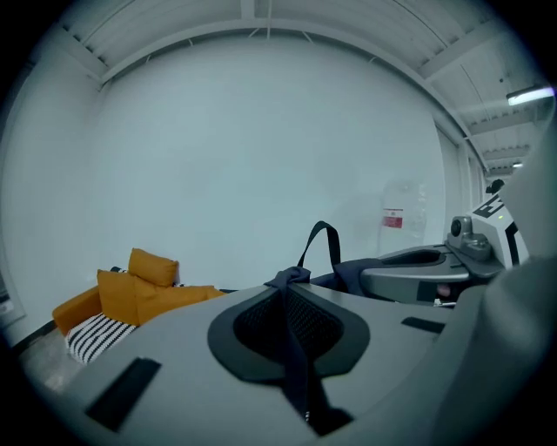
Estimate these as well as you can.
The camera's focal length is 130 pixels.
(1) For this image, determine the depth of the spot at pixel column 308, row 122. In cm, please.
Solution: approximately 66.2 cm
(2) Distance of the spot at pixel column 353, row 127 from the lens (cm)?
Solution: approximately 67.5 cm
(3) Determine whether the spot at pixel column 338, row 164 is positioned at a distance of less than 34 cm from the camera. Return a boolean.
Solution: false
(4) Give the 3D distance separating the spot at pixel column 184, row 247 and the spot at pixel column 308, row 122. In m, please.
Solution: approximately 1.051 m
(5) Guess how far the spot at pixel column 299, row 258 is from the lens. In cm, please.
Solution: approximately 71.8 cm
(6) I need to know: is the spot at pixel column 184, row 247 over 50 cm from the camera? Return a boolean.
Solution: true
